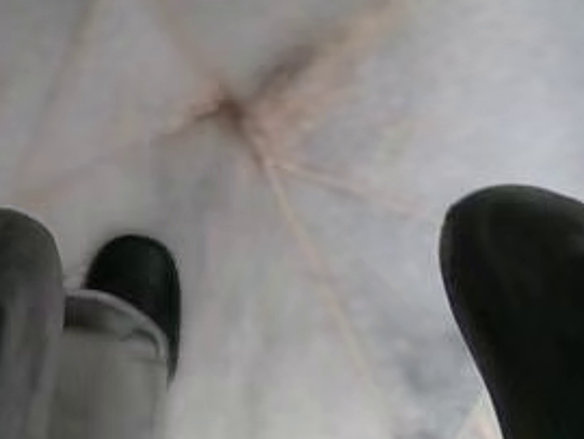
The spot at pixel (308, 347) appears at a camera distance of 648 millimeters.
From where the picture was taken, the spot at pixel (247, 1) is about 634 millimeters away.
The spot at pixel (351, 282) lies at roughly 649 millimeters from the camera.
